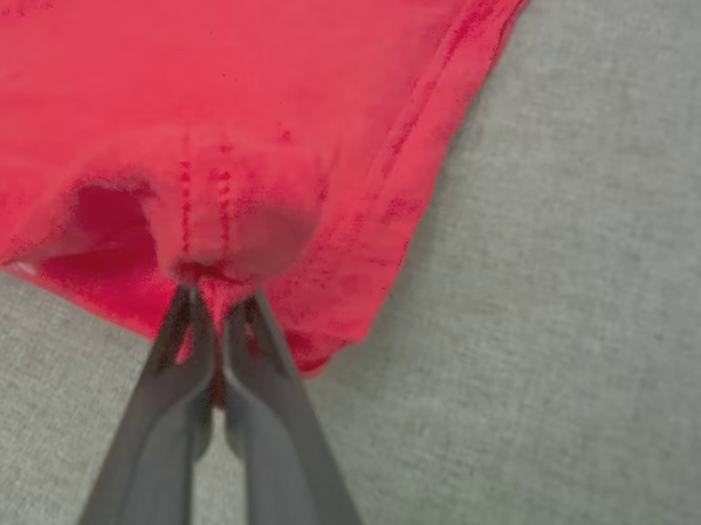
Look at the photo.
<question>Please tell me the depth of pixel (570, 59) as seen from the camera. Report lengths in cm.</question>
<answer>Roughly 20.0 cm from the viewpoint.</answer>
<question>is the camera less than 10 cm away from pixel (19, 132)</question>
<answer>Nope</answer>
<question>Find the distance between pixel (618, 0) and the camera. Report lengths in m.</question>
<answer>Looks like 0.215 m.</answer>
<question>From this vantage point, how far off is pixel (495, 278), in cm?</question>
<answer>It's roughly 16.3 cm from the lens.</answer>
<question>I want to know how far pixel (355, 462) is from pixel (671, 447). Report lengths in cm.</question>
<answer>Estimated: 7.2 cm.</answer>
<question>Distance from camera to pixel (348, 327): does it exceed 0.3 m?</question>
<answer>Nope</answer>
